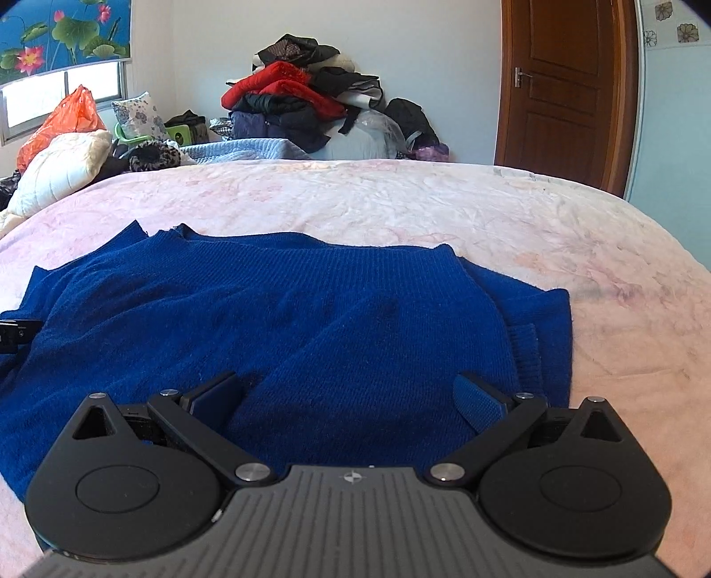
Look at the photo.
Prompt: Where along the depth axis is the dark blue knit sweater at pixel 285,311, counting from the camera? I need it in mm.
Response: 187 mm

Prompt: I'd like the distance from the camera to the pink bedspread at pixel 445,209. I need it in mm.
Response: 362 mm

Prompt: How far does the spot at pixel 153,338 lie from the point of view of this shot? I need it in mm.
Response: 167 mm

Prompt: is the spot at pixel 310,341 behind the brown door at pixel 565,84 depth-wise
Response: no

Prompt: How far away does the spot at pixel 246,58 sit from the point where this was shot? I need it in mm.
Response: 1970 mm

